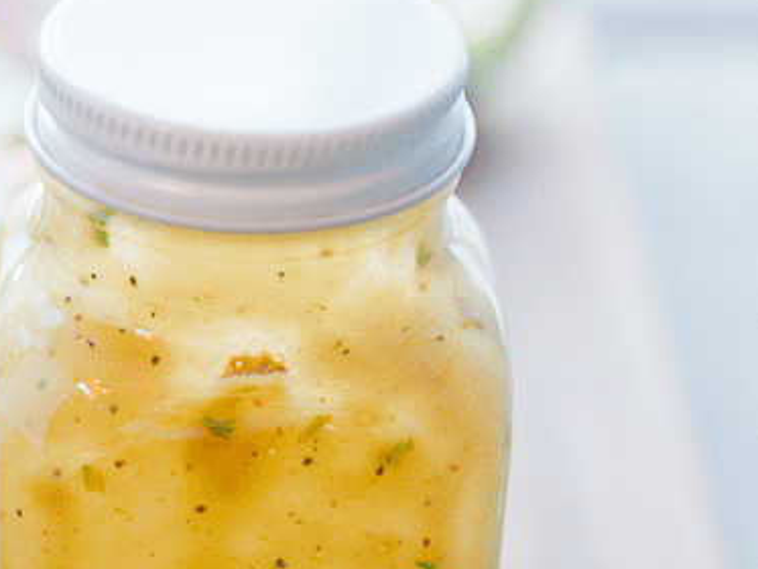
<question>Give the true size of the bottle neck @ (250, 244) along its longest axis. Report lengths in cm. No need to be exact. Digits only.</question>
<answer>4</answer>
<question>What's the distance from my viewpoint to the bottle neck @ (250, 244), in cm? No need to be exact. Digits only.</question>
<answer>28</answer>
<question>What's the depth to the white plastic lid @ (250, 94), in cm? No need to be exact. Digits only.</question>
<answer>28</answer>
